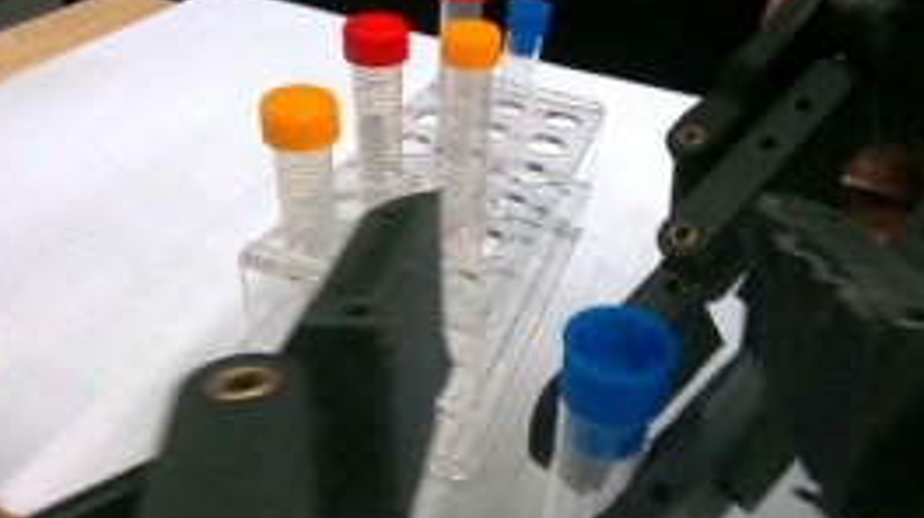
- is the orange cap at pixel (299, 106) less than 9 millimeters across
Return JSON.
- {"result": false}
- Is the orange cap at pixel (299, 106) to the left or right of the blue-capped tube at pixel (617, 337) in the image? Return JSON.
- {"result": "left"}
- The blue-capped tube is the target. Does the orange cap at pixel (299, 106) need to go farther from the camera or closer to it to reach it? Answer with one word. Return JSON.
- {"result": "closer"}
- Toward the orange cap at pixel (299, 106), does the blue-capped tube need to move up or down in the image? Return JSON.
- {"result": "up"}
